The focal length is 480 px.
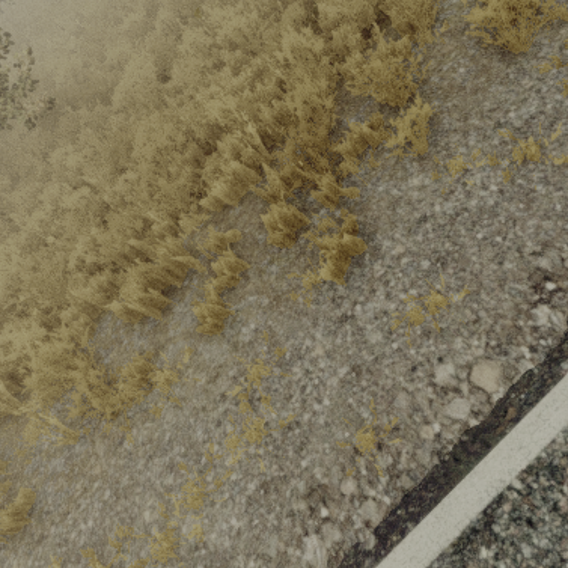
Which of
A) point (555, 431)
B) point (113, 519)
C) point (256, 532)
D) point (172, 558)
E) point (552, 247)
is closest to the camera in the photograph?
point (555, 431)

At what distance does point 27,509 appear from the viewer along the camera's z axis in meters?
4.65

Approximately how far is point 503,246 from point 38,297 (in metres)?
5.09

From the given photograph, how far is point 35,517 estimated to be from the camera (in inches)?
180

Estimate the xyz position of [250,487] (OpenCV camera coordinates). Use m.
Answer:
(-0.22, 1.37, 3.58)

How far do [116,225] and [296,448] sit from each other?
3.40 meters

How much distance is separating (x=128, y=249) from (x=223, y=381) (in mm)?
2245

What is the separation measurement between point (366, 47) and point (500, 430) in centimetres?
441

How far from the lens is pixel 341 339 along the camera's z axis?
145 inches

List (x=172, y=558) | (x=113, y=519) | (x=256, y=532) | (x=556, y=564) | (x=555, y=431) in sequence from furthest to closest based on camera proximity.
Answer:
(x=113, y=519)
(x=172, y=558)
(x=256, y=532)
(x=555, y=431)
(x=556, y=564)

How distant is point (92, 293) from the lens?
18.2 feet

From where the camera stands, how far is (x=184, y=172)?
5.50m

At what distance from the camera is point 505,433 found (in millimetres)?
2728

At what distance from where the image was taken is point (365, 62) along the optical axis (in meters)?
4.86

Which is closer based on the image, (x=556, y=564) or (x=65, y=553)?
(x=556, y=564)

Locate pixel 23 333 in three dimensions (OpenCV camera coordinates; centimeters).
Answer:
(-283, 49, 549)

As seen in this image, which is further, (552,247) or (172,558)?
(172,558)

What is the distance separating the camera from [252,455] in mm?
3681

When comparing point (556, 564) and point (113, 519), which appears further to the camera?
point (113, 519)

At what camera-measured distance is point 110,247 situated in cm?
576

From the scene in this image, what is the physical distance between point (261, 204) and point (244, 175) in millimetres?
410

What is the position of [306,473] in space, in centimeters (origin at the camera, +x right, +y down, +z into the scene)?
(16, 123, 340)

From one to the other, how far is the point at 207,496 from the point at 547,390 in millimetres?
2420
